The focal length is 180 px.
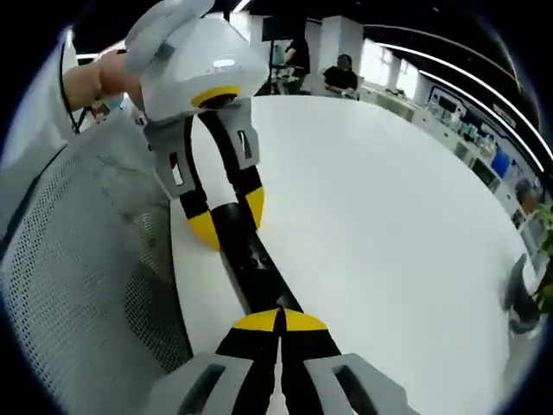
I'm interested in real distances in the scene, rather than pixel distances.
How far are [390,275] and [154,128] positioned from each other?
26.5cm

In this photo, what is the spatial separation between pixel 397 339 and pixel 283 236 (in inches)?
6.68

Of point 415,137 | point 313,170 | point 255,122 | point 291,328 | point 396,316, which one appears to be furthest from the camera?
point 415,137

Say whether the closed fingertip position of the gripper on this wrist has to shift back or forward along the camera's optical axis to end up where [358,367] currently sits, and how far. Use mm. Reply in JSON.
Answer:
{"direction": "back", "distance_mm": 83}

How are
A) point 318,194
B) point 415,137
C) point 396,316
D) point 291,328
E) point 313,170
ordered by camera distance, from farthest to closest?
point 415,137, point 313,170, point 318,194, point 396,316, point 291,328

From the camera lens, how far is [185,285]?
156mm

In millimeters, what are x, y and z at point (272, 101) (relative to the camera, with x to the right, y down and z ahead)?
(-20, -472, 618)

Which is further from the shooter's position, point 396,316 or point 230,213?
point 230,213

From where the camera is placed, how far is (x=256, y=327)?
80mm

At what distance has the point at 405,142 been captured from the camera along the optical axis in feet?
1.544

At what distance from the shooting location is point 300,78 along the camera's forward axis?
160.2 cm

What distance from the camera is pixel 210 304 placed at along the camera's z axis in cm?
14.6

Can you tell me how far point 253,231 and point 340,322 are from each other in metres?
0.130

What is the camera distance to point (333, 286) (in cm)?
16.4

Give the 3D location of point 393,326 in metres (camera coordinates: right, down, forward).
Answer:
(0.116, 0.106, 0.132)

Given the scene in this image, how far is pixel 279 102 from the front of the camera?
0.610 m

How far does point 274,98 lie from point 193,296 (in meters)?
0.784

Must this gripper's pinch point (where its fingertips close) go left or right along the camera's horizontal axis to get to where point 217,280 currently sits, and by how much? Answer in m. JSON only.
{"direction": "left", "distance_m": 0.070}

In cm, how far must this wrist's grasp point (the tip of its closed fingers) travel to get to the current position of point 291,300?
2.2

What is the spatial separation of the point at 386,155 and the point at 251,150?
0.368 metres

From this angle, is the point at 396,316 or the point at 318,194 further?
the point at 318,194

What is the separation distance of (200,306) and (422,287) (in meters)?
0.245

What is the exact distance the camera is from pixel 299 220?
21.7 centimetres

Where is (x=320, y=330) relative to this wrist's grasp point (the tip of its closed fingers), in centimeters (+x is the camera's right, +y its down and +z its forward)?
(0.9, -0.1, -5.1)

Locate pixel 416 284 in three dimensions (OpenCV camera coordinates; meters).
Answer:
(0.166, 0.076, 0.161)

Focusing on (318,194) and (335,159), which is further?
(335,159)

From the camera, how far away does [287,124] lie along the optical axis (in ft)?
1.415
